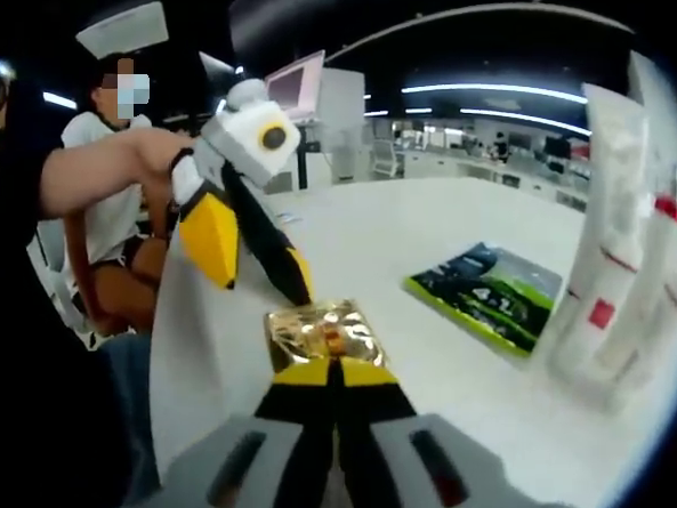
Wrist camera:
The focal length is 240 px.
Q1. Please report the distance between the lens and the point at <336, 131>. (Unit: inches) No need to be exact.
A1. 156 in

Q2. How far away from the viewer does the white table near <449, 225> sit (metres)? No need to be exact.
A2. 0.34 m

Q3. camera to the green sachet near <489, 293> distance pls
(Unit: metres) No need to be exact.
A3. 0.17 m

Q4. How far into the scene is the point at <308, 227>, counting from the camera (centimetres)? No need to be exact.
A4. 33 cm

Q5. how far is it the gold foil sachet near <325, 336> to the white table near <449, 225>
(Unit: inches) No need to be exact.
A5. 11 in

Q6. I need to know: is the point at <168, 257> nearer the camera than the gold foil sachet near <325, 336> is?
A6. no

